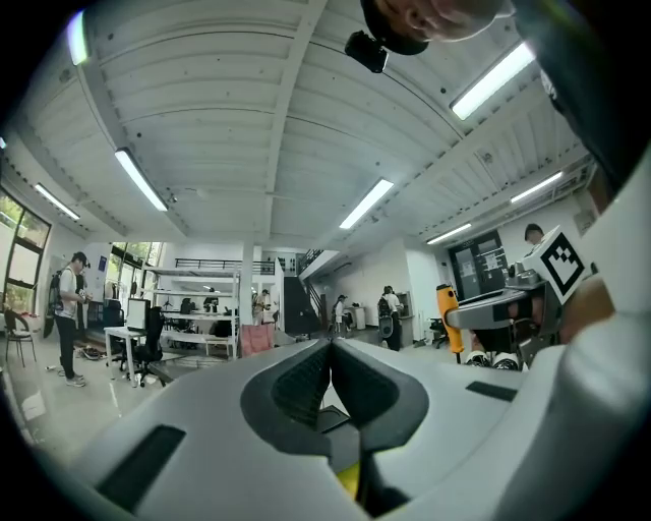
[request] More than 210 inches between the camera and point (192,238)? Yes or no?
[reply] no
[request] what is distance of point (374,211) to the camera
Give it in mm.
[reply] roughly 2920 millimeters
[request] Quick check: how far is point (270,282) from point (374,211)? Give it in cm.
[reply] roughly 701.8 centimeters
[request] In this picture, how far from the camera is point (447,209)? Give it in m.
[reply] roughly 2.823 meters
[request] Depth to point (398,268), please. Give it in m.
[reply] roughly 3.954 meters
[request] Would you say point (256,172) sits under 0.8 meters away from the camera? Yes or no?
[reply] no
